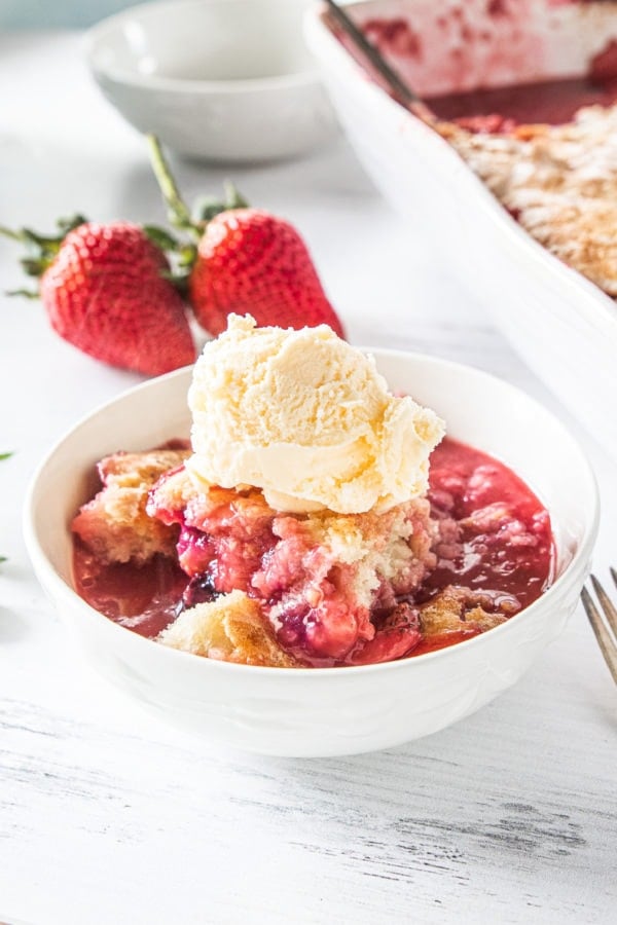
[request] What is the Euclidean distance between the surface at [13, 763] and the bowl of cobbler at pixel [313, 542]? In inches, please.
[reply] Around 3.4in
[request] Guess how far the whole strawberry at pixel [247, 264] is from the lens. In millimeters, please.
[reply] Around 535mm
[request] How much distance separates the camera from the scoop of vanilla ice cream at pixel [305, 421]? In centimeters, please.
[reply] Around 39.0cm
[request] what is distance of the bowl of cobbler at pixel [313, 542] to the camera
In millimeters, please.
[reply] Around 387mm
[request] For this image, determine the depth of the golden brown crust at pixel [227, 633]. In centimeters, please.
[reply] Around 37.5cm
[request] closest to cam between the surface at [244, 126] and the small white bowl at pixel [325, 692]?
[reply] The small white bowl at pixel [325, 692]
